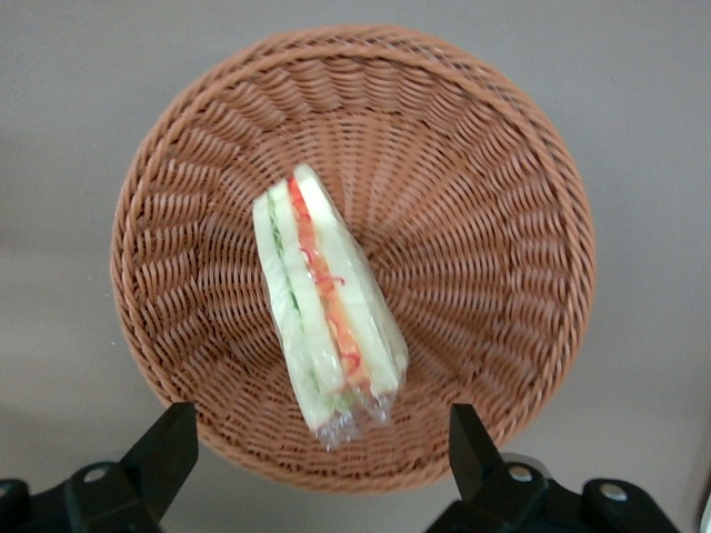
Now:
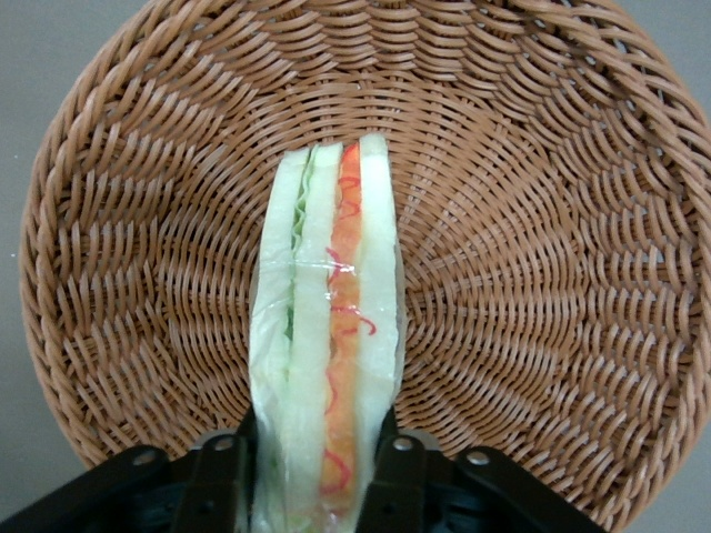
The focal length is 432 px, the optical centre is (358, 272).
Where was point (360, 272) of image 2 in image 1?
[323, 253]
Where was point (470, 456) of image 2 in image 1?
on the gripper
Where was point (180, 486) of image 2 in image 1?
on the gripper
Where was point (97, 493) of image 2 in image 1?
on the gripper
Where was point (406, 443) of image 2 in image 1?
on the gripper
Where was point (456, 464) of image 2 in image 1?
on the gripper
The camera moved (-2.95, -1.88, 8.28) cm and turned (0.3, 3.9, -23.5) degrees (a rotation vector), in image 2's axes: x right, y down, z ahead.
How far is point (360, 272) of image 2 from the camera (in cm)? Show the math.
In image 1: (323, 253)
Lens distortion: small
With the camera's turn undone = (323, 253) rotated by (-0.3, -3.9, 23.5) degrees = (304, 237)
Shift in x = 304 - 360 = -56 px
Pixels from centre = 304 - 358 = -54 px
Depth = (focal length · move right - pixels from centre · move ahead) / shift = (432 · (-2.95) - (-54) · 8.28) / (-56) = (-1274.4 - (-447.12)) / (-56) = -827.28 / (-56) = 14.8 cm
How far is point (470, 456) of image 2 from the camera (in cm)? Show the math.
In image 1: it moves with the camera, so can't triangulate
Depth ≈ 10.9 cm
